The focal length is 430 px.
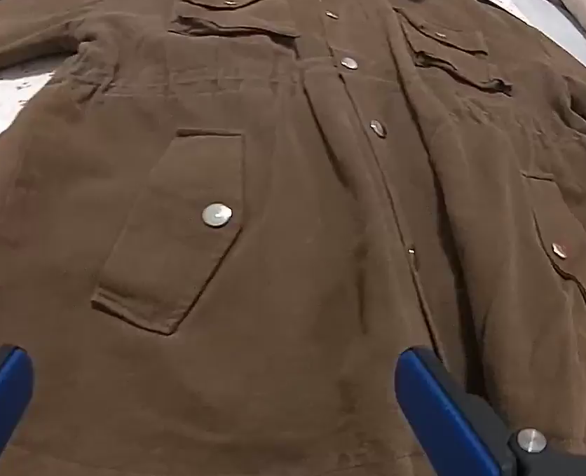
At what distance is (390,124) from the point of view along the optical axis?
306 millimetres

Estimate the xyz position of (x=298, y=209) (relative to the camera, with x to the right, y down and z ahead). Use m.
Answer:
(0.004, -0.017, 0.254)

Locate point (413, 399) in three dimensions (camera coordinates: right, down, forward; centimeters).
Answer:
(3.5, 4.4, 11.1)

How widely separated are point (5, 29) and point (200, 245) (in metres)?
0.344

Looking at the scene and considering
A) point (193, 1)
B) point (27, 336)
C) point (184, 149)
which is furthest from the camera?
point (193, 1)

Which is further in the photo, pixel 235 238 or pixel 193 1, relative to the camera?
pixel 193 1

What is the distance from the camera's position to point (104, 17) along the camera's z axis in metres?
0.355

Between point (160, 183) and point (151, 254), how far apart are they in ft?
0.159

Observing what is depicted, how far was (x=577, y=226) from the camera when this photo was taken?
29.0 cm

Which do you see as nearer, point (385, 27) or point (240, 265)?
point (240, 265)

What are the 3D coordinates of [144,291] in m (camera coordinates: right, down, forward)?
(-0.079, 0.029, 0.219)

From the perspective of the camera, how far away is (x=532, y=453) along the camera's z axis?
0.074 meters

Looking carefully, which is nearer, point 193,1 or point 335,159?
point 335,159

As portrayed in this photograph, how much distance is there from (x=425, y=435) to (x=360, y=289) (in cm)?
13.4

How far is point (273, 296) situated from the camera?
0.229 m

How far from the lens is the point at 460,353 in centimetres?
22.9

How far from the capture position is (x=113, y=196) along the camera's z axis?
0.250 m

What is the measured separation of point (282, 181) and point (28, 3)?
1.295 ft

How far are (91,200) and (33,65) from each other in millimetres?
228

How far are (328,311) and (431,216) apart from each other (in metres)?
0.098

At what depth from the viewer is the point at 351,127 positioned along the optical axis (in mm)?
289

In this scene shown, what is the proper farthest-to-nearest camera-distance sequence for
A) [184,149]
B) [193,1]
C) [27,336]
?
1. [193,1]
2. [184,149]
3. [27,336]

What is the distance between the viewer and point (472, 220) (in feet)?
0.863
